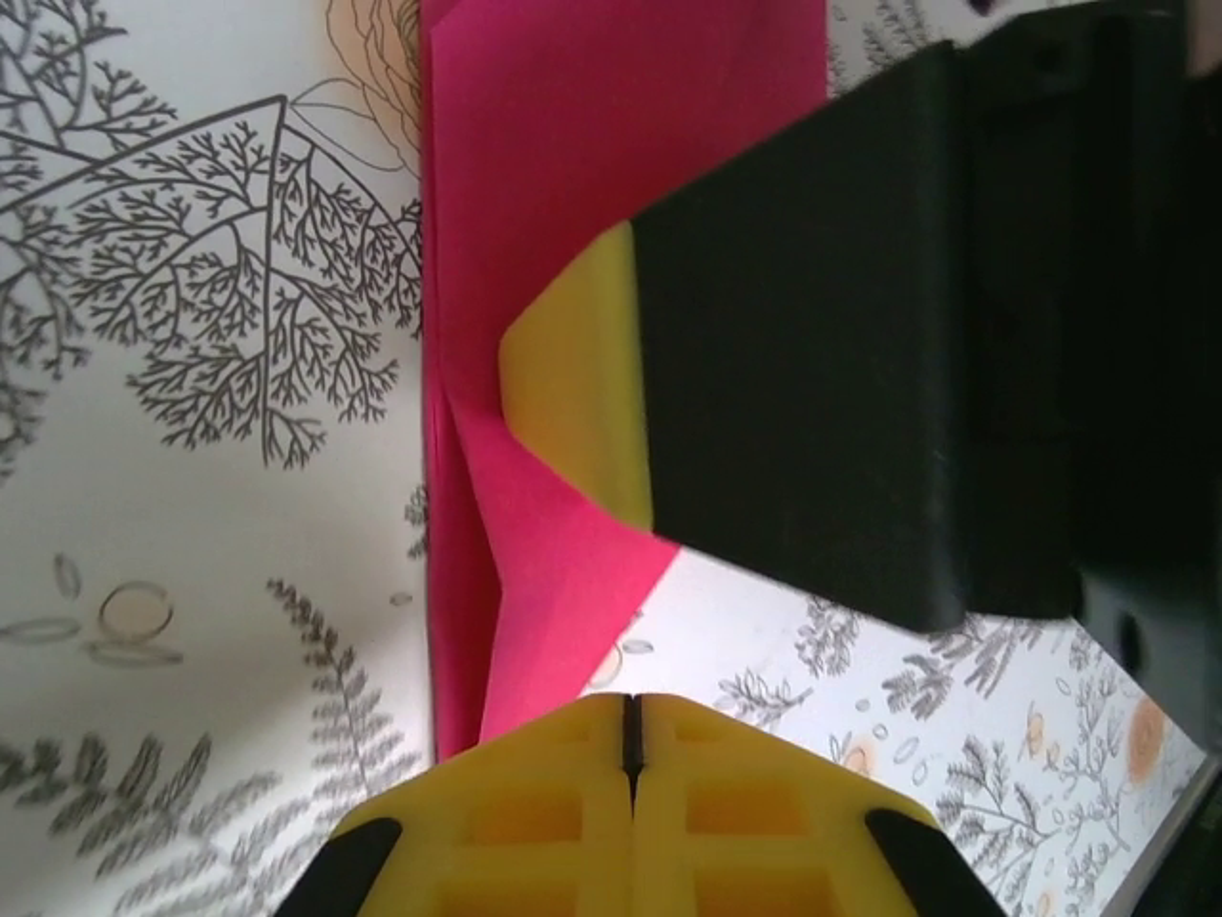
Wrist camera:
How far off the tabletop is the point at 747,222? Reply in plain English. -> Relative to the tabletop, the height of the point at 747,222 is 53 mm.
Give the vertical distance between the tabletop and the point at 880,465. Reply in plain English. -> Relative to the tabletop, the height of the point at 880,465 is 66 mm.
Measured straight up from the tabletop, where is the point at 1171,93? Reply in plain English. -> The point at 1171,93 is 82 mm above the tabletop.
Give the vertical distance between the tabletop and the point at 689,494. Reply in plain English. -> Measured up from the tabletop, the point at 689,494 is at 46 mm.
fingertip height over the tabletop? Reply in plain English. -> The tool tip's height over the tabletop is 35 mm.
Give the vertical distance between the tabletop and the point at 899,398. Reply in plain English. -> The point at 899,398 is 68 mm above the tabletop.
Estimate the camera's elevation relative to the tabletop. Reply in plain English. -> The lens's height over the tabletop is 106 mm.
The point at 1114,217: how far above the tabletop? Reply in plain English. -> Relative to the tabletop, the height of the point at 1114,217 is 79 mm.
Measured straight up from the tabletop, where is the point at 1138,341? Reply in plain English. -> Relative to the tabletop, the height of the point at 1138,341 is 81 mm.
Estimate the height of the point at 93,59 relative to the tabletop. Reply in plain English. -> The point at 93,59 is 0 mm above the tabletop.
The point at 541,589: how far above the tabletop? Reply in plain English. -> Relative to the tabletop, the height of the point at 541,589 is 0 mm.
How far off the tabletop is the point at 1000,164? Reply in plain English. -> The point at 1000,164 is 72 mm above the tabletop.
